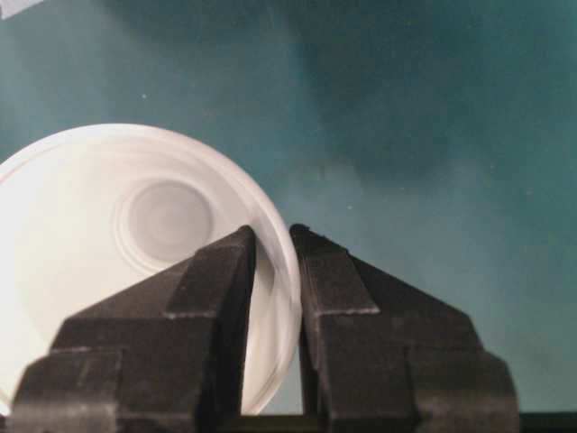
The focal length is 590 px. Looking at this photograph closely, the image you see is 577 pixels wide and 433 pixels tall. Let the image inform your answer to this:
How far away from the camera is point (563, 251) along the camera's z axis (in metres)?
0.208

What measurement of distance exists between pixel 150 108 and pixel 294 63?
52 mm

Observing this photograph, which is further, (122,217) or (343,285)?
(122,217)

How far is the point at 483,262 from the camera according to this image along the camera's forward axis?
0.211 metres

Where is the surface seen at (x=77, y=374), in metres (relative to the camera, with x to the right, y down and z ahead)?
(-0.028, 0.020, 0.079)

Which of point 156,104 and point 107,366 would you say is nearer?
point 107,366

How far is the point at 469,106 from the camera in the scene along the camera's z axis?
0.648 feet

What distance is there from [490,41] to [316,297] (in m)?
0.132

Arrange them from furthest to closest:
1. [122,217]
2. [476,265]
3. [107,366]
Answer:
[476,265] > [122,217] > [107,366]

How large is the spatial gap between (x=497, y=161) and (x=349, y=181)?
51 mm

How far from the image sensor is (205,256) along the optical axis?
0.399 ft

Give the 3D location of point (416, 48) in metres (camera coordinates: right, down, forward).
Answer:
(0.043, -0.058, 0.194)

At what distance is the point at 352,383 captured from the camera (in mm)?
78

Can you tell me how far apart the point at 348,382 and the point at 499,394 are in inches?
0.80

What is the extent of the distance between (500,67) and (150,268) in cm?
13.5

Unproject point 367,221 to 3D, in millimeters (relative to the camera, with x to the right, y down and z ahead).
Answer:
(29, -1, 209)

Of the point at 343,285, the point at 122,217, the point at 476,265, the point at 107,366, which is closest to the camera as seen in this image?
the point at 107,366

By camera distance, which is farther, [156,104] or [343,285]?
[156,104]

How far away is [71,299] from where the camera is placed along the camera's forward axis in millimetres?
178

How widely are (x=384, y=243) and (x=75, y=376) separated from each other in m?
0.147

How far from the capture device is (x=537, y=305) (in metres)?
0.214

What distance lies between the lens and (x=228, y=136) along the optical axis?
0.203 metres

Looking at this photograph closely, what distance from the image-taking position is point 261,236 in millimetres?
141
